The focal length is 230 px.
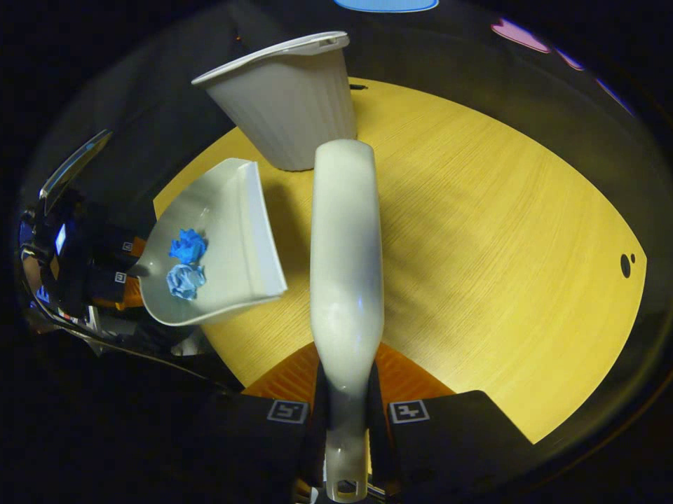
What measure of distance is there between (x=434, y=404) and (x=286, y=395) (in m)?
0.063

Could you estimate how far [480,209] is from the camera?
24.4cm

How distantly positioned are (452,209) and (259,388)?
284 mm

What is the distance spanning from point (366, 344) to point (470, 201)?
10.28 inches

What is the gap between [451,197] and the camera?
25.9 centimetres

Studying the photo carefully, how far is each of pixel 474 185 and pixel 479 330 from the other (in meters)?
0.216

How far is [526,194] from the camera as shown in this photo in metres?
0.229

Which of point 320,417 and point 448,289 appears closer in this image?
point 320,417

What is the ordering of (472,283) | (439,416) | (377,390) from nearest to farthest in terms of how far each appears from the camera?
(439,416)
(377,390)
(472,283)

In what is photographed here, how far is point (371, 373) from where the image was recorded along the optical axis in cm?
9.5

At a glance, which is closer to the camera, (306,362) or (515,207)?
(306,362)

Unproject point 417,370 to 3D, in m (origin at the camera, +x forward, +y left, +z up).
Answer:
(0.095, -0.042, -0.069)

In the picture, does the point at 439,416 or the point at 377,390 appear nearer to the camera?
the point at 439,416

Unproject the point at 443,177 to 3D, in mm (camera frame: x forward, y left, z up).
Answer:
(271, -148, 119)

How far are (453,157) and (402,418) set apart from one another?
1.169ft

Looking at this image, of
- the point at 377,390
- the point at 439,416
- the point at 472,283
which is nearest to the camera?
the point at 439,416

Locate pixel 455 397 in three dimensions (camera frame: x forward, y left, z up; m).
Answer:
(0.061, -0.047, -0.065)

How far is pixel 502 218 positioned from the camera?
23.1 centimetres

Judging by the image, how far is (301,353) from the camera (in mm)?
117

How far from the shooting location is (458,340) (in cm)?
19.9

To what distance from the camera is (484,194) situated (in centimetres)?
24.9

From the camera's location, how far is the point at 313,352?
0.391 feet
